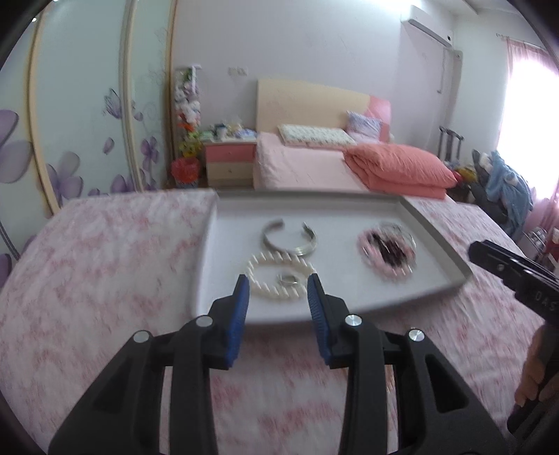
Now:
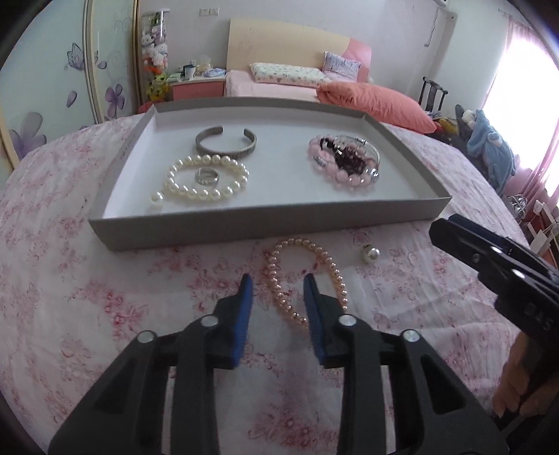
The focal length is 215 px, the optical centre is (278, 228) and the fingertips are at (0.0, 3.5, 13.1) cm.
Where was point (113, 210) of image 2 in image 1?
[201, 303]
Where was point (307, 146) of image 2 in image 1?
[357, 240]
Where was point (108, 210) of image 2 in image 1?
[200, 305]
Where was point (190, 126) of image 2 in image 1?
[250, 215]
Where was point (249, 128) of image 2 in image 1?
[307, 223]
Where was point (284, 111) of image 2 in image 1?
[333, 203]
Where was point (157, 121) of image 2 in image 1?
[218, 206]
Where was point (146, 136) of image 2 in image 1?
[213, 224]
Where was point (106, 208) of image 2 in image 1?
[198, 304]
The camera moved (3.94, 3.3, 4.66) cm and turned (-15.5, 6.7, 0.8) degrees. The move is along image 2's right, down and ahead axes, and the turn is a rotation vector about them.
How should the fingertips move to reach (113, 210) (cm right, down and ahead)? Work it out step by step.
Match in image 1: (201, 303)
Lens distortion: too large to triangulate
Estimated depth ≈ 12.9 cm
Right of the camera ≈ -12.7 cm
Down from the camera ≈ -1.4 cm
From the fingertips = (right, down, depth) - fingertips = (-12.7, -1.4, 12.9) - (0.0, 3.5, 13.1) = (-12.7, -4.9, -0.2) cm
Between the fingers? no
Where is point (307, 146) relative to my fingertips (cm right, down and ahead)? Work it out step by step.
Match in image 1: (357, 240)
Lens distortion: too large to triangulate
Estimated depth ≈ 24.1 cm
Right of the camera ≈ 3.5 cm
Down from the camera ≈ -9.7 cm
From the fingertips = (right, down, depth) - fingertips = (3.5, -9.7, 24.1) - (0.0, 3.5, 13.1) = (3.5, -13.2, 11.0) cm
Between the fingers? no
